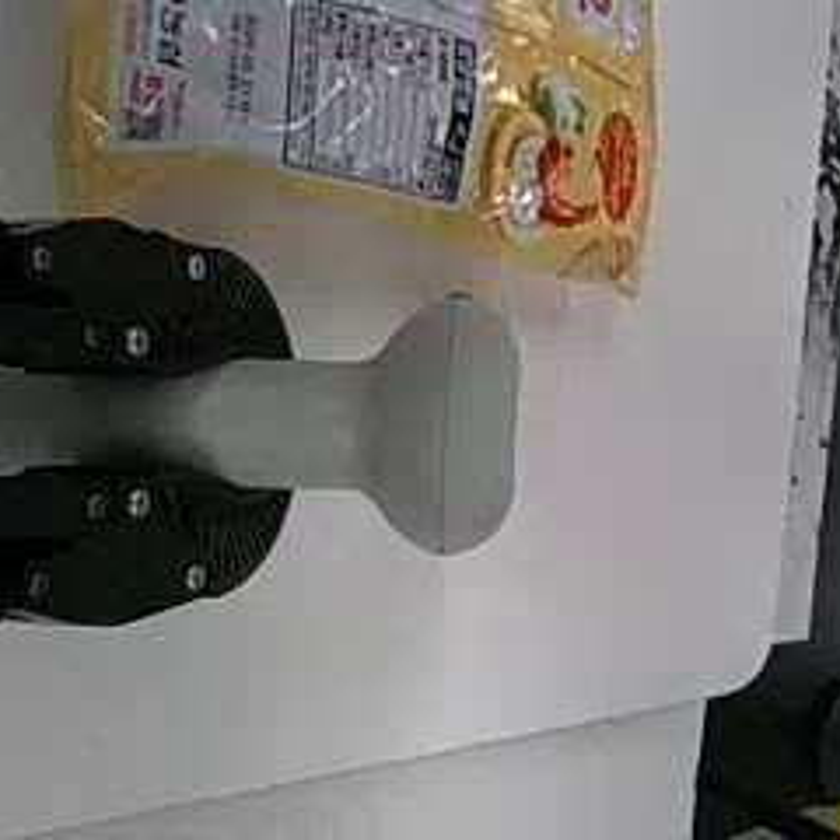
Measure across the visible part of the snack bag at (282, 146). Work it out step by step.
True size ≈ 23.1 cm
Opposite edges: (61, 146), (652, 146)
Size in the image = 652 − 61 = 591 px
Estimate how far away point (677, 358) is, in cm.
43.5
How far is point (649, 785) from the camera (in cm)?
51.0
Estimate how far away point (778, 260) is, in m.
0.494
